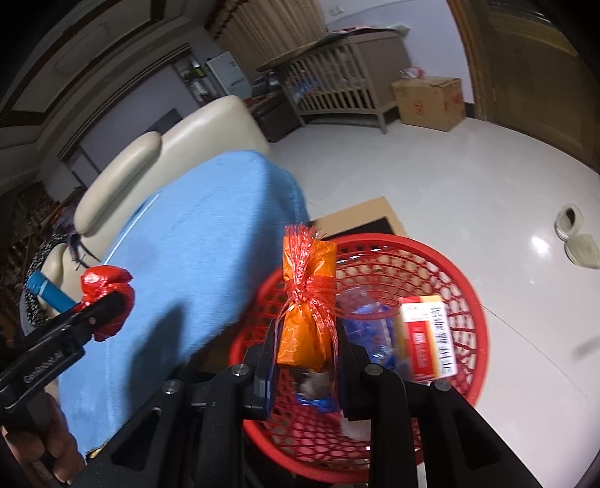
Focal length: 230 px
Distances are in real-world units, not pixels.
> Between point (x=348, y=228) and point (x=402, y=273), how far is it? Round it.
0.21 meters
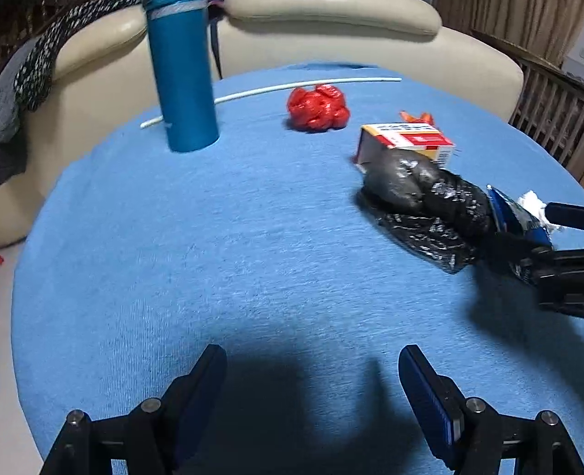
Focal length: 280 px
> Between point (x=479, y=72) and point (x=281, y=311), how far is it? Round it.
0.84 meters
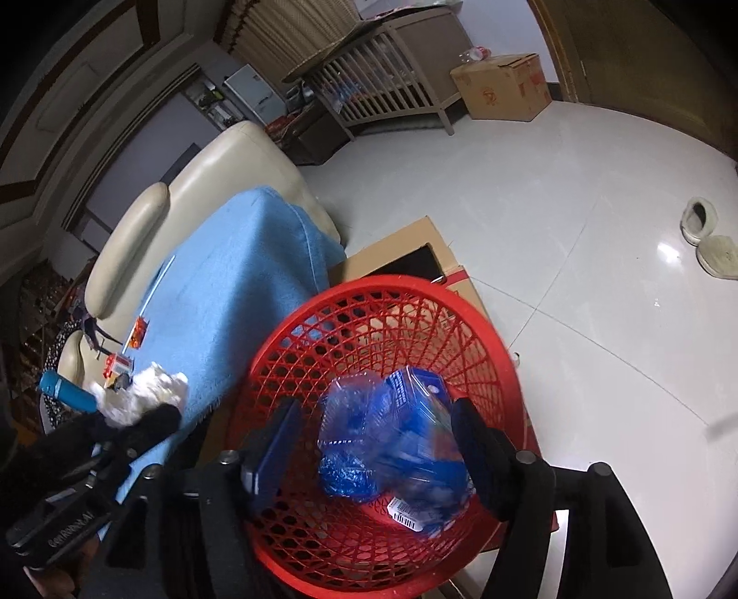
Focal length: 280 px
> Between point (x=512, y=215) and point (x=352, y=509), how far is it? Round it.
1.02 meters
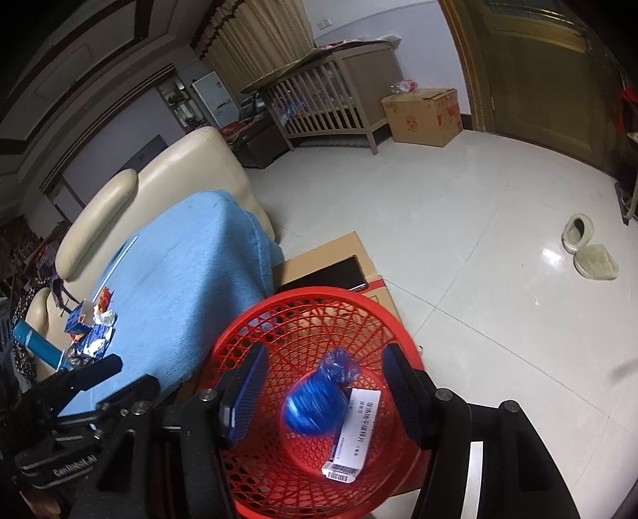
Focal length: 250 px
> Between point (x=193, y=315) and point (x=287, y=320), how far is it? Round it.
0.11 meters
